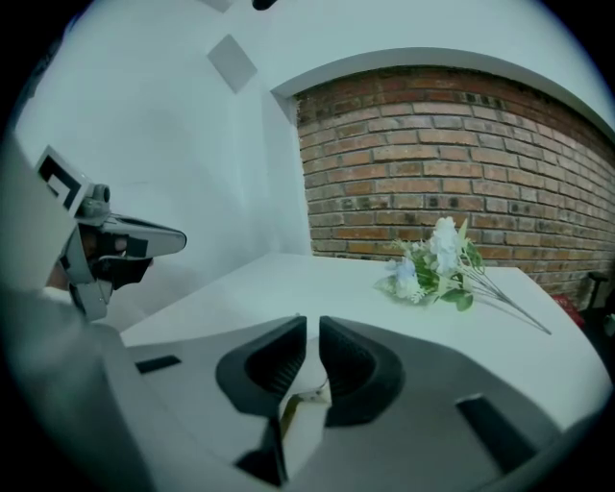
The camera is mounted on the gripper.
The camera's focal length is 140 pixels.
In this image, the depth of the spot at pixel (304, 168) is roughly 0.607 meters.
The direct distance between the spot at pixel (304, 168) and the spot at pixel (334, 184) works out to 0.162 meters.
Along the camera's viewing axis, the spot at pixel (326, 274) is 0.340 meters out.
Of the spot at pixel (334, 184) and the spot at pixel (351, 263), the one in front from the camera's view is the spot at pixel (351, 263).
